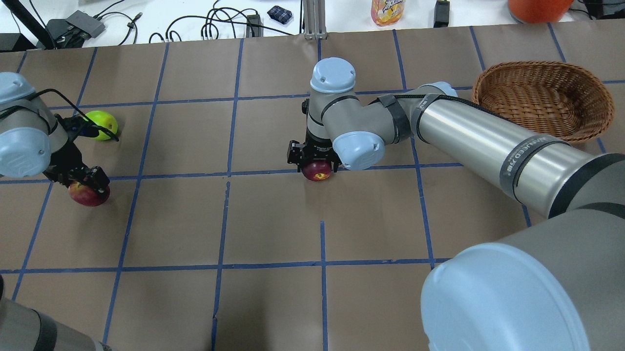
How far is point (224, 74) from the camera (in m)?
1.036
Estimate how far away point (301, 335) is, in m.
0.725
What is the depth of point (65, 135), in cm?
69.2
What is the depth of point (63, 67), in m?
1.091
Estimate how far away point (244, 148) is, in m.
0.922
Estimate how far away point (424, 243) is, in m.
0.797
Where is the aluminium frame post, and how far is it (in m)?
(314, 10), 0.977 m
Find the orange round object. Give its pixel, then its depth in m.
(531, 11), 1.099 m
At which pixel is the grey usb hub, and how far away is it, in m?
(92, 26), 1.226 m
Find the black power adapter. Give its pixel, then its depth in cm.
(442, 9), 116.6 cm
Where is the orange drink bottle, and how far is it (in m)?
(383, 12), 1.154 m
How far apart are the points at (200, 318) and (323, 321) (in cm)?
27.0
